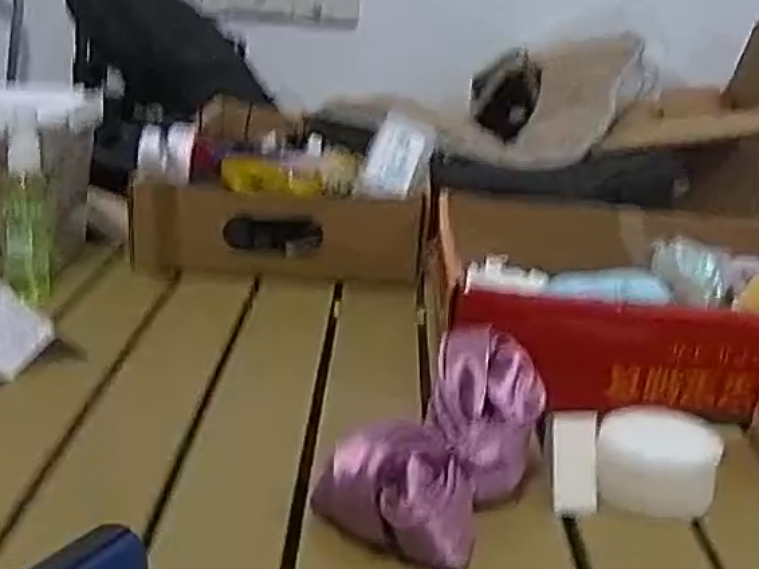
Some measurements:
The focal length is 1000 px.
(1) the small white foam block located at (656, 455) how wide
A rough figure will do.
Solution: roughly 6 cm
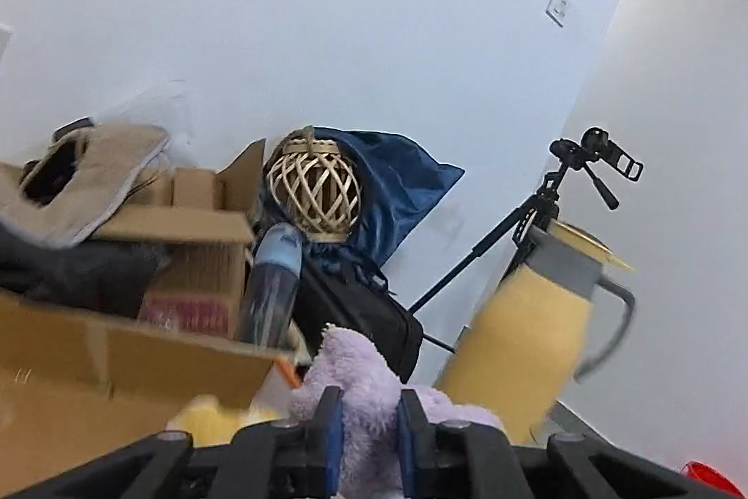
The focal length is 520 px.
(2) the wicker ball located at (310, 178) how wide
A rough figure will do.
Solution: roughly 15 cm
